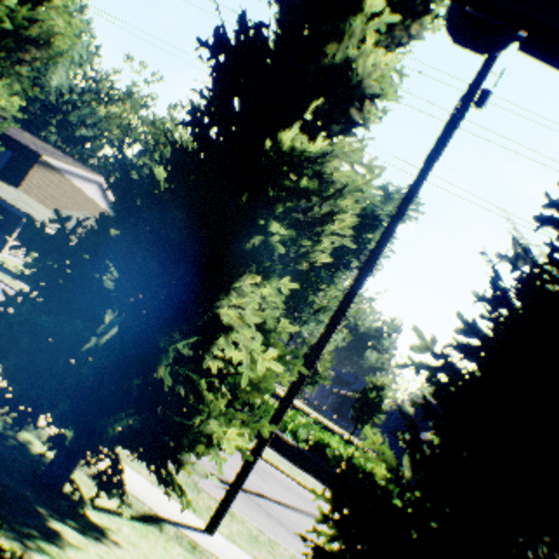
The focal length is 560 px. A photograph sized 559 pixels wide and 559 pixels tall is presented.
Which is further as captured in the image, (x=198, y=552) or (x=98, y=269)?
(x=198, y=552)

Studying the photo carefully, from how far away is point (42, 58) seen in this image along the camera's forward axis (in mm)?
9641

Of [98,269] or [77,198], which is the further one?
[77,198]

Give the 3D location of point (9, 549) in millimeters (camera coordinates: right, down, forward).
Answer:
(-2656, 2655, 5246)

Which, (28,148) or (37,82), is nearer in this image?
(28,148)

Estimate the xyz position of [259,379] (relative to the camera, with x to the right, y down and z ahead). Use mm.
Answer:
(-349, 1596, 8965)

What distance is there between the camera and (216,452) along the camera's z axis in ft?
23.6

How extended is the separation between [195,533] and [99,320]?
15.7ft

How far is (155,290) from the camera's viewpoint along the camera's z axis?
26.4ft

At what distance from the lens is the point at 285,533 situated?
45.2 feet

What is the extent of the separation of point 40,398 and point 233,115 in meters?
5.03

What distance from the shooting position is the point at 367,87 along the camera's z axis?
7.96 m

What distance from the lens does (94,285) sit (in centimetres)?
753

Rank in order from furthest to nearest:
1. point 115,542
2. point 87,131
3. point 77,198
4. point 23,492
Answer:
point 87,131, point 77,198, point 115,542, point 23,492

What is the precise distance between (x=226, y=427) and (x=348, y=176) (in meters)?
3.96

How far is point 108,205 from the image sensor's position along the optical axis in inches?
2033

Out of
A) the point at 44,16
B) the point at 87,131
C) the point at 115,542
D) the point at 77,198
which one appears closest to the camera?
the point at 115,542

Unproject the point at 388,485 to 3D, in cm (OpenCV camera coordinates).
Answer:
(164, 319, 899)

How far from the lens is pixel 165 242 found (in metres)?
7.85

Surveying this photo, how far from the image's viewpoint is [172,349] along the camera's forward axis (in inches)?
257

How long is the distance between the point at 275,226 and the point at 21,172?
36.6m

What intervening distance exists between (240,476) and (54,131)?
62.8 meters

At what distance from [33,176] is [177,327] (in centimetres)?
3615
